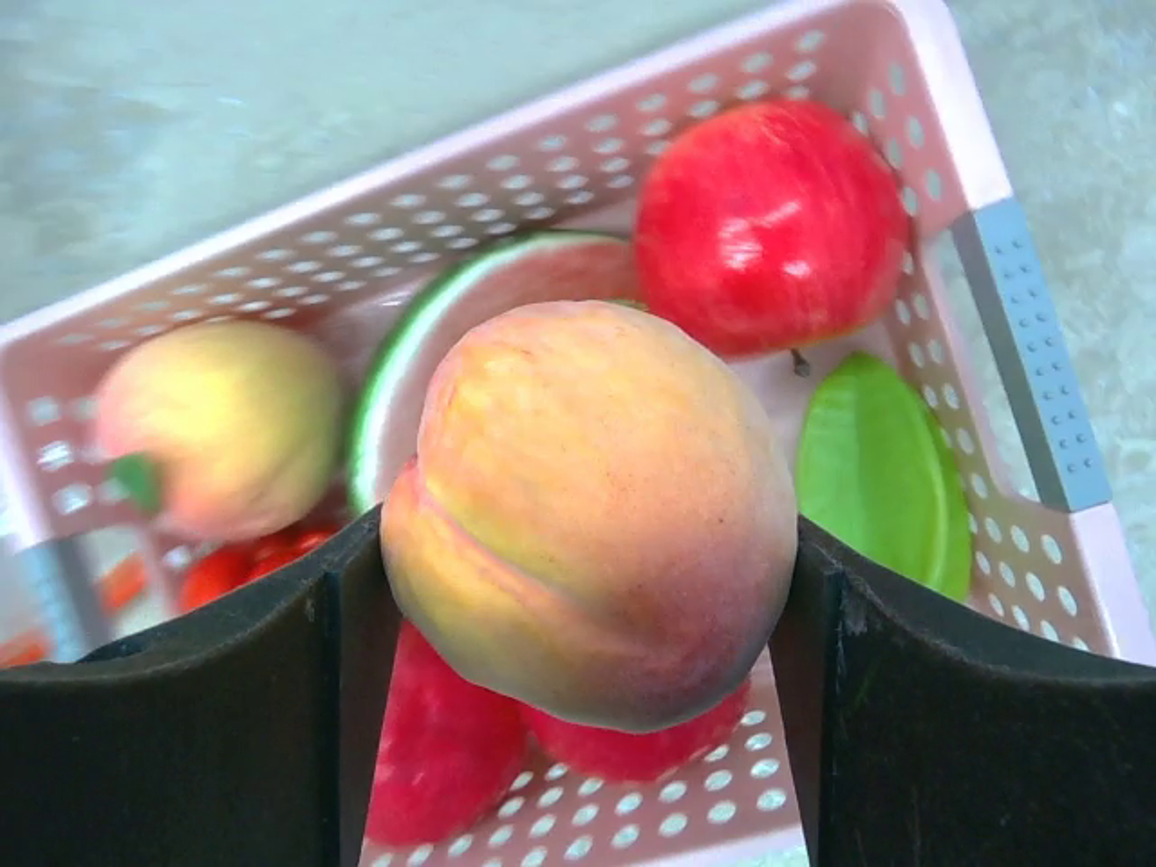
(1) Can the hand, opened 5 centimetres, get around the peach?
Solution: no
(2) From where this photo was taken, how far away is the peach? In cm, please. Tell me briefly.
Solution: Roughly 10 centimetres.
